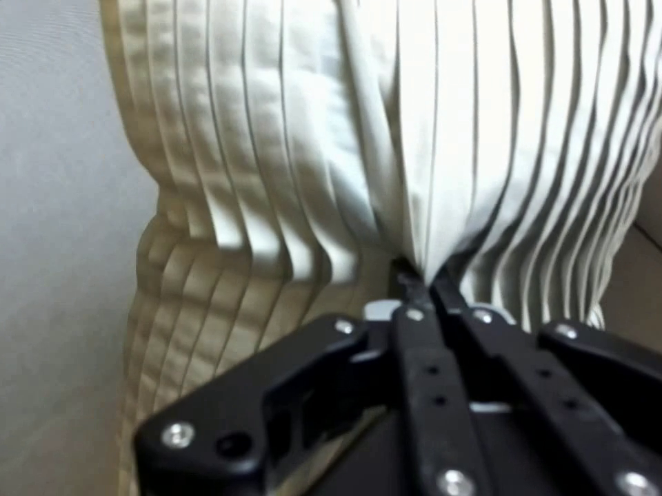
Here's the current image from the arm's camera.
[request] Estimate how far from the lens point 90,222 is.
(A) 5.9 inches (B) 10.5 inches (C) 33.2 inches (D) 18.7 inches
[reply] (D)
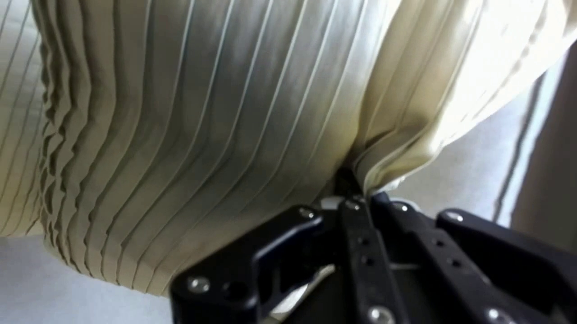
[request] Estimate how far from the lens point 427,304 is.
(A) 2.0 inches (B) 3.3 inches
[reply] (B)
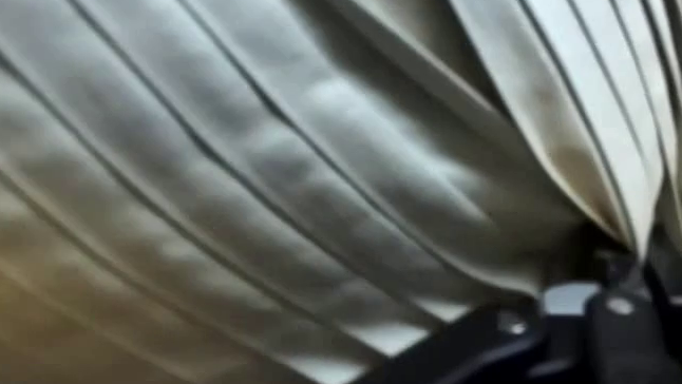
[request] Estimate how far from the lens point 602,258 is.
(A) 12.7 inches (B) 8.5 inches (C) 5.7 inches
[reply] (C)
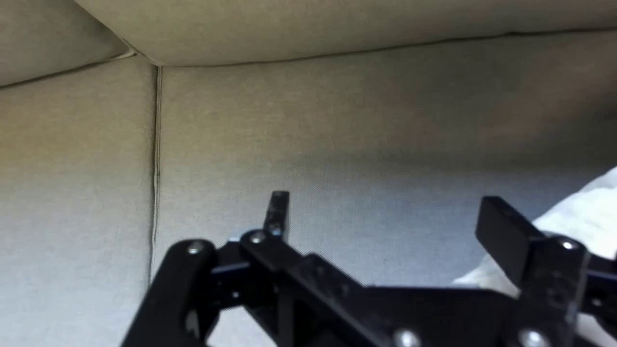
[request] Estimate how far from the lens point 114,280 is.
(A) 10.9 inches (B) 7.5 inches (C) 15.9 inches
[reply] (C)
